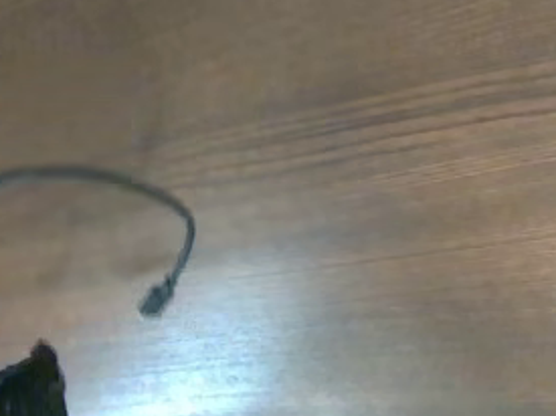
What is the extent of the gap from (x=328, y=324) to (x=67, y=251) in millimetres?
232

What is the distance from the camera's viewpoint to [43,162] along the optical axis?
21.63 inches

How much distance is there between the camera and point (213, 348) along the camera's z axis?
0.52 metres

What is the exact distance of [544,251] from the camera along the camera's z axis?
1.216 ft

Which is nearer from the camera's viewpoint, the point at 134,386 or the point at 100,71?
the point at 100,71

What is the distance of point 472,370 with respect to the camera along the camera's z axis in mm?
419

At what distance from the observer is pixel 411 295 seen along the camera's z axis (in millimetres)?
424

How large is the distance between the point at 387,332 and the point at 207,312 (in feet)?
0.47

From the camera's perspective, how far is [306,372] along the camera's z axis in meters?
0.49

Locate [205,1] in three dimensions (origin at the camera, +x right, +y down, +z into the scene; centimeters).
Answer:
(-4.6, -13.6, 43.3)

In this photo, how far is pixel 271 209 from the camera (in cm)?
45.7

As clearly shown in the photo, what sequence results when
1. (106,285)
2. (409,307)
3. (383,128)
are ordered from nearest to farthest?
(383,128) < (409,307) < (106,285)

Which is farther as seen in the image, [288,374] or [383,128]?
[288,374]

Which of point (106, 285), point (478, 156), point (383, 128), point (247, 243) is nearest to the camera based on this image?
point (478, 156)

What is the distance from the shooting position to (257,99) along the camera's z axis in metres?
0.44

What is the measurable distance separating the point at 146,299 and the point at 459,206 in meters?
0.27

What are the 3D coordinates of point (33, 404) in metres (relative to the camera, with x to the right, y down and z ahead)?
(-0.032, 0.026, 0.095)

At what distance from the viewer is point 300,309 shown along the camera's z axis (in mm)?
471

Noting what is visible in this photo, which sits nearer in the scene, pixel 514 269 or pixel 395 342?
pixel 514 269

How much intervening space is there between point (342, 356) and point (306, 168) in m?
0.14

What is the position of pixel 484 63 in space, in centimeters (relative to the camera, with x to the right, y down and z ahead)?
(11.7, -8.2, 35.5)

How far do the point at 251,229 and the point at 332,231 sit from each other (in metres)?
0.06

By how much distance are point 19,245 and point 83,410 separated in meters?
0.15
